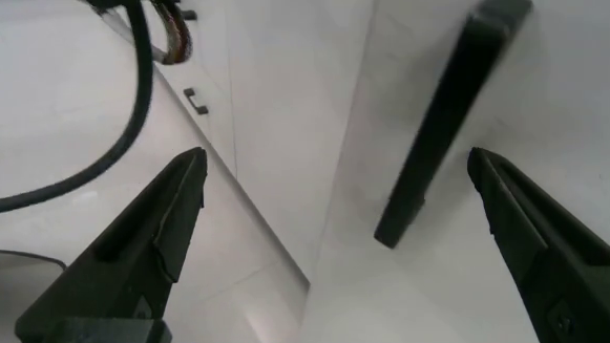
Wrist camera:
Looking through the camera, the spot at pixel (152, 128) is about one thousand thirty-five millimetres away.
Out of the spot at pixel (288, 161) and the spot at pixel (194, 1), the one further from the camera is the spot at pixel (194, 1).
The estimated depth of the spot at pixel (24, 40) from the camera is one thousand three hundred twelve millimetres.
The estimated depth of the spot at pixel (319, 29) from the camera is three hundred fifty-eight millimetres.
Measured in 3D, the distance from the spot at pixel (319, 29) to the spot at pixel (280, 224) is three hundred ninety-three millimetres.
